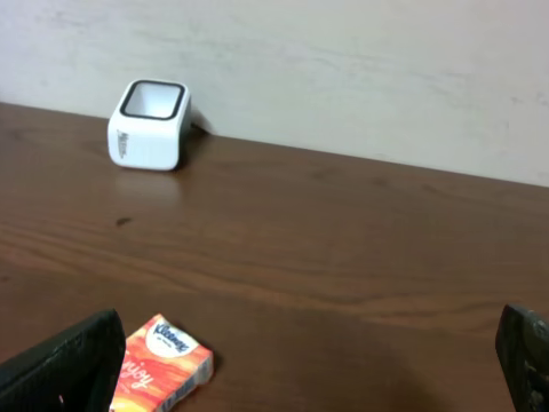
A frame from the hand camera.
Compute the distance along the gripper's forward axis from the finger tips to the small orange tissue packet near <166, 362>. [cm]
Around 9.1cm forward.

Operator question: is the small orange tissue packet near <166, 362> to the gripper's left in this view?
Yes.

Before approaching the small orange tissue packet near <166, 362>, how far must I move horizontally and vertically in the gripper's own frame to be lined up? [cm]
It's 8.4cm left and 10.9cm down.

